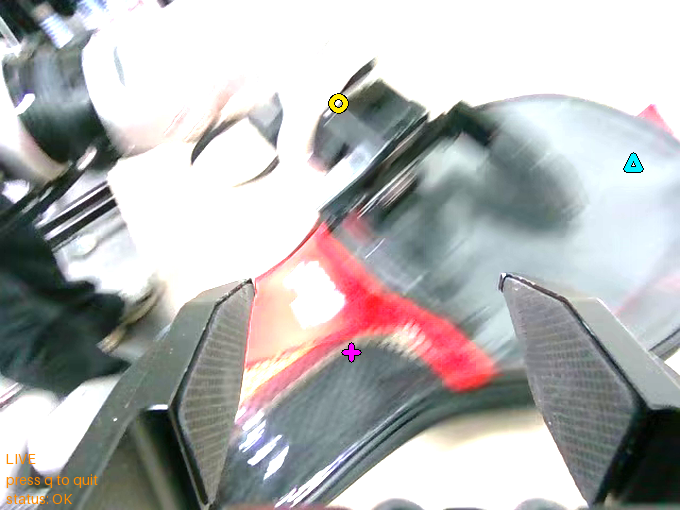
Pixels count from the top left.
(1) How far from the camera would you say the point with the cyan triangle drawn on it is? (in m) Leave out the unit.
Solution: 0.208
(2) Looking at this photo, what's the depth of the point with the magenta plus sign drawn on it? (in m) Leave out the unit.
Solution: 0.187
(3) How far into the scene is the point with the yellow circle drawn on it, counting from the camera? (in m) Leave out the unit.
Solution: 0.201
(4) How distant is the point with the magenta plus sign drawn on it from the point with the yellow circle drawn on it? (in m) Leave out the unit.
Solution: 0.117
